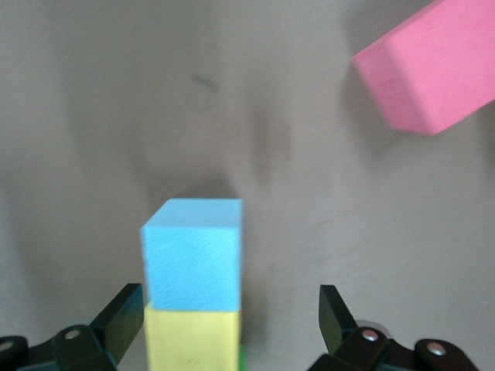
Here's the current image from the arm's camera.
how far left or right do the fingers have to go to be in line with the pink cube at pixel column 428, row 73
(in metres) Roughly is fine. 0.10 to the right
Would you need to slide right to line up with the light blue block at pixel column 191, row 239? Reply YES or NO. NO.
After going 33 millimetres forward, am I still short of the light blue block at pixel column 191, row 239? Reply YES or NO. NO.
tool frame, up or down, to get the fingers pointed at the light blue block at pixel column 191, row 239 up
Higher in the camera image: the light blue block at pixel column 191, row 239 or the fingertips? The light blue block at pixel column 191, row 239.
